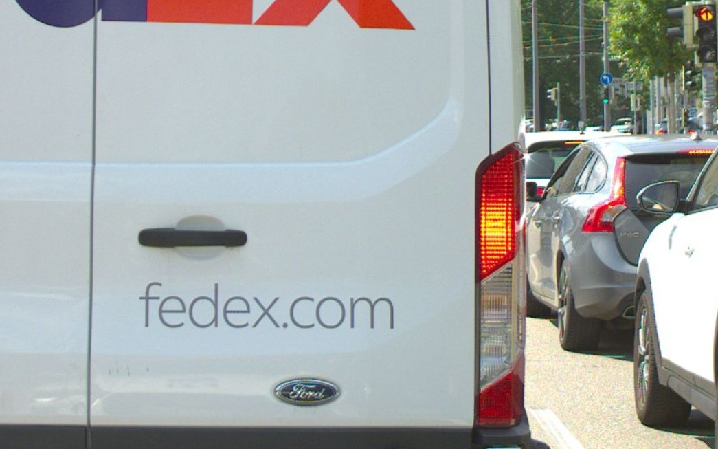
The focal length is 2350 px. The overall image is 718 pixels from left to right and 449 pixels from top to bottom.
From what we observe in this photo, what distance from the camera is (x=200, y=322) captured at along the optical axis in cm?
515

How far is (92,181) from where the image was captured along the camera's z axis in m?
5.19

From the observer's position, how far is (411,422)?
517 centimetres

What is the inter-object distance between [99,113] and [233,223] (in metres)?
0.38

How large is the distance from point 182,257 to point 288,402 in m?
0.39

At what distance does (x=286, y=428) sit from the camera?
16.8 ft

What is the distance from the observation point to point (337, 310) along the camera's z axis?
5188mm

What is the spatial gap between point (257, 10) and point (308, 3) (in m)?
0.12

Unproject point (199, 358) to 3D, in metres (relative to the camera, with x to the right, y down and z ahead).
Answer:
(-0.35, 0.29, 5.14)

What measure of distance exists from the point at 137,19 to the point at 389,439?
107 centimetres

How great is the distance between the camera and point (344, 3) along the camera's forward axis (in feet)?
17.1

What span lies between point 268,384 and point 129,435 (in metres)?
0.32

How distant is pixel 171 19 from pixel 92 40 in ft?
0.59

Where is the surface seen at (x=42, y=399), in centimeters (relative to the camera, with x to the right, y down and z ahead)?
(-69, 38, 513)

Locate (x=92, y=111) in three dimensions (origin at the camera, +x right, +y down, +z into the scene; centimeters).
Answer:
(-59, -25, 519)

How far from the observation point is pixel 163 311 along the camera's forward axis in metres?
5.16

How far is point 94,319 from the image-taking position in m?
5.16

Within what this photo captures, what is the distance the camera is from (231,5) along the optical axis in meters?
5.21
